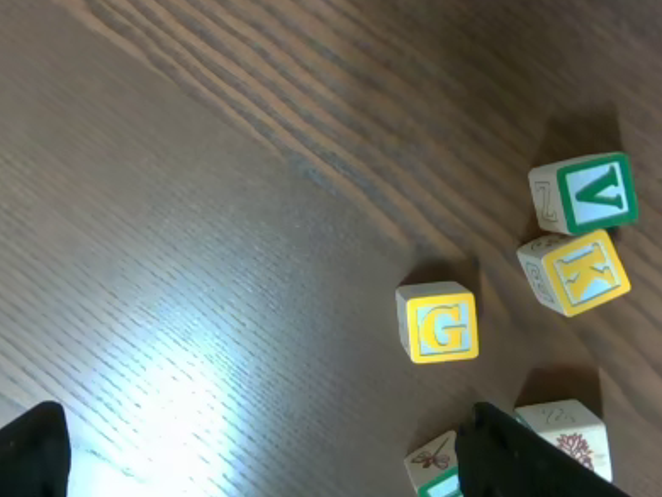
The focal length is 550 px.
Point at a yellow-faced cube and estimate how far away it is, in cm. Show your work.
Position in the image: (437, 307)
Edges: (399, 326), (476, 318)
Size in the image = √((476 - 399)² + (326 - 318)²) = 77 px
Actual size ≈ 3.4 cm
Depth = focal length · actual size / size in the image = 550 · 3.4 / 77 = 24.3 cm
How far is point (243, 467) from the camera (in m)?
0.292
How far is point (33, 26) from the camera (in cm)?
27.7
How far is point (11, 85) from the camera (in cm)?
28.1
